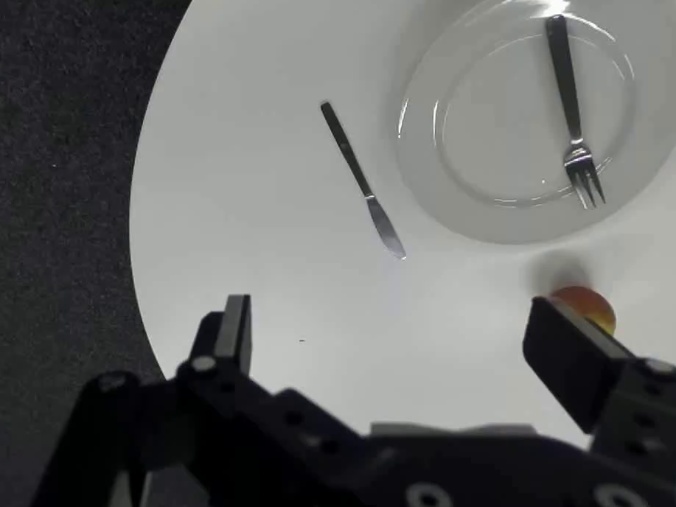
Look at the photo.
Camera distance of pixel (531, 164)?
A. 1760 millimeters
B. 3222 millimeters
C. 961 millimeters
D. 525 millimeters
D
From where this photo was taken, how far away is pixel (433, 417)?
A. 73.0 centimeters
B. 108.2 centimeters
A
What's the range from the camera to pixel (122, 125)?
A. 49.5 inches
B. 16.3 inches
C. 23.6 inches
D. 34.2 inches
A
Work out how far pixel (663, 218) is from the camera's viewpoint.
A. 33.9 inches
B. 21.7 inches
B
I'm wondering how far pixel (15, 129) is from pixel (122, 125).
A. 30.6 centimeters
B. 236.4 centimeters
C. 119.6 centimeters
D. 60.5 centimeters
A
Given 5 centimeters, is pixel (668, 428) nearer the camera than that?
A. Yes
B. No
B
